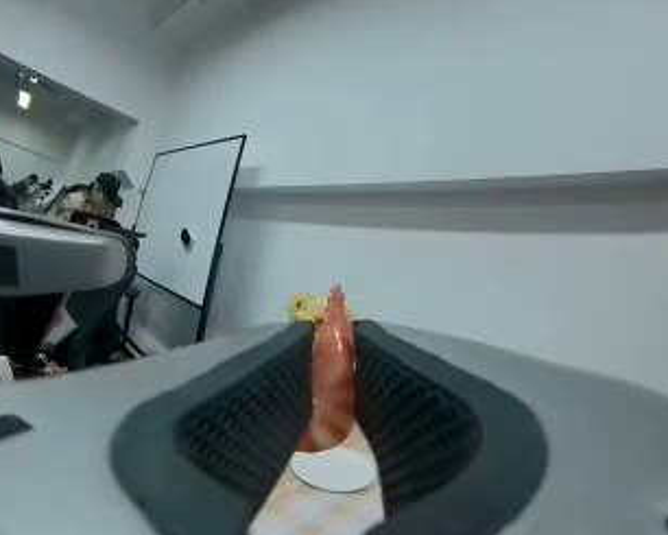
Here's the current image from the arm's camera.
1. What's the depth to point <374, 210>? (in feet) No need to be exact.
about 5 feet
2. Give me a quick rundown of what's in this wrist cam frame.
A dark gripper with textured pads is holding a reddish-orange, sausage-like item above a pale surface, with a white round plate and something yellow beyond it. Behind that is a plain white wall with a ledge, and a whiteboard stands on the left near some cluttered equipment.
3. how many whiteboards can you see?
Just one
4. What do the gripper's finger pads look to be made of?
They look like dark, textured rubber or soft plastic.
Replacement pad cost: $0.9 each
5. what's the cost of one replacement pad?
One replacement pad costs $0.9.
